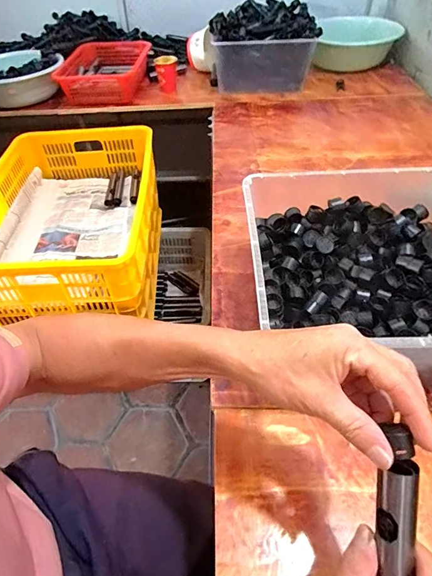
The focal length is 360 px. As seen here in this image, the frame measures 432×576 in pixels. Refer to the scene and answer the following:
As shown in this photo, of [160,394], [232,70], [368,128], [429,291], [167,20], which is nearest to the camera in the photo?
[429,291]

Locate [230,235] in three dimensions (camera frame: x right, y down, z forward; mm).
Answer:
(24, -97, 677)

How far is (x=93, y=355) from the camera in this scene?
34.5cm

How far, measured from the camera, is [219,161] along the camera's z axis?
2.739 feet

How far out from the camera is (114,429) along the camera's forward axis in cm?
109.1

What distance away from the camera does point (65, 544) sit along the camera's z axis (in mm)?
419

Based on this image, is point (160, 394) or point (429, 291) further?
point (160, 394)

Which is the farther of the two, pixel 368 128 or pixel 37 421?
pixel 37 421

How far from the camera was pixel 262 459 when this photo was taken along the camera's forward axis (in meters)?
0.428

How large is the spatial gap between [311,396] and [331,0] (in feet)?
5.590

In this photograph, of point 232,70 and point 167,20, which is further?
point 167,20

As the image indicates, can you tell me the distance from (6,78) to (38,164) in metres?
0.244

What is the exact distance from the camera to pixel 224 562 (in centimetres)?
36.5

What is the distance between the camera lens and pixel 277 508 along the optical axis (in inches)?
15.59

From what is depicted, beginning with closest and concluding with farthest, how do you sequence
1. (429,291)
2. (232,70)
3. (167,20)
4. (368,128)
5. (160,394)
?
(429,291) → (368,128) → (232,70) → (160,394) → (167,20)

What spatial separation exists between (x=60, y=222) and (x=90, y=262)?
1.359ft

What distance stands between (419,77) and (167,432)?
128.5 cm

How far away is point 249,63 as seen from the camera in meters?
1.011

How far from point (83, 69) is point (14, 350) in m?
1.138

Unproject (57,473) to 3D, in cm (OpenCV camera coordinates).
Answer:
(-20.4, 23.8, 45.6)

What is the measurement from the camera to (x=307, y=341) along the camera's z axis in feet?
0.898

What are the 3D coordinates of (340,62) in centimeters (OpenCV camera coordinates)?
(36.3, -66.7, 109.8)

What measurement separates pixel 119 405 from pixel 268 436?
800mm
